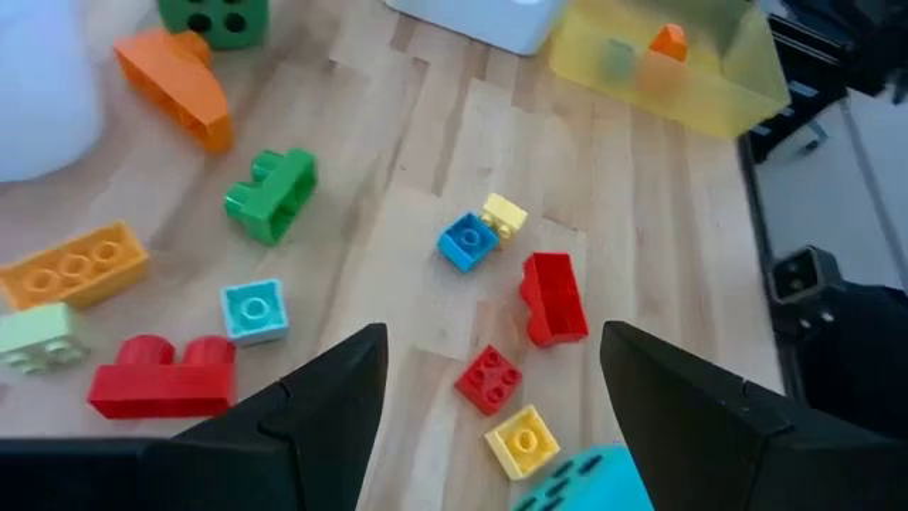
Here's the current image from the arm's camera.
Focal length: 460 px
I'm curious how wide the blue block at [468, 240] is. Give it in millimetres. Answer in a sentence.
The width across the blue block at [468, 240] works out to 38 millimetres.

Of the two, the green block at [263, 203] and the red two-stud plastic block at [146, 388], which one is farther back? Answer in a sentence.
For the green block at [263, 203] versus the red two-stud plastic block at [146, 388], the deeper object is the green block.

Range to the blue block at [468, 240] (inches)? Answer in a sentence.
The range from the camera to the blue block at [468, 240] is 13.7 inches.

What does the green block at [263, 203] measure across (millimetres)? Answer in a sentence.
From the image, the width of the green block at [263, 203] is estimated at 40 millimetres.

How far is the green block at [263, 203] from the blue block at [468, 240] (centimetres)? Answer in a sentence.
The straight-line distance between the green block at [263, 203] and the blue block at [468, 240] is 14.5 centimetres.

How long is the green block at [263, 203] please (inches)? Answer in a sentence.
Based on the photo, the length of the green block at [263, 203] is estimated at 2.6 inches.

